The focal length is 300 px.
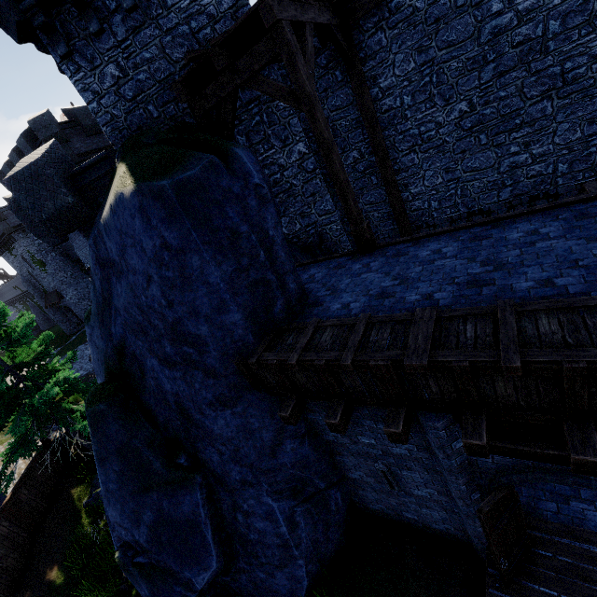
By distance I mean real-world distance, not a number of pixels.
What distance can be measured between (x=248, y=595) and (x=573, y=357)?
9.11m

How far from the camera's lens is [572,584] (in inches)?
197

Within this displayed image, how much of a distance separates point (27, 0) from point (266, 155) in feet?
19.8

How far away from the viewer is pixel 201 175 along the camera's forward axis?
5.86m

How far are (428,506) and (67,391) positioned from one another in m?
14.6

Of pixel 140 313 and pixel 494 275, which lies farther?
pixel 140 313

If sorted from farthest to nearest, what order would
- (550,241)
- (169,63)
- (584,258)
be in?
(169,63), (550,241), (584,258)

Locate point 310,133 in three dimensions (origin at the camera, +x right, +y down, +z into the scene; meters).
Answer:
(0.37, -5.26, 9.54)

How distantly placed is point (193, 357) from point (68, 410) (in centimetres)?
994

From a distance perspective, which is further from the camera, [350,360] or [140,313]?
[140,313]

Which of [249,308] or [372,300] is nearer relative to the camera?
[372,300]

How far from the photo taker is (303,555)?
6.85m

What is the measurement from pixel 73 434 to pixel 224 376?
11.9 meters

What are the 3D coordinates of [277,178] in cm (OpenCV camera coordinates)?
(-63, -358, 892)

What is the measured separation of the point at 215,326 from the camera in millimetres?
6121

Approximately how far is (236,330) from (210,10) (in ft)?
25.2

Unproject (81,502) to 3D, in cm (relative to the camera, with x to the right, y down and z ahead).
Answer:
(-892, 838, 1227)

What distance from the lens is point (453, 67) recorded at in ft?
23.6

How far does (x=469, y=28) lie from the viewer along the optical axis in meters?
6.71

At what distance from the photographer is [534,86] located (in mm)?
6832

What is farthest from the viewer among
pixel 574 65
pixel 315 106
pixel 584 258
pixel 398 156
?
pixel 398 156

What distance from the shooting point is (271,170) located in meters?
8.81

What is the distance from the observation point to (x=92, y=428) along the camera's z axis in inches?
294
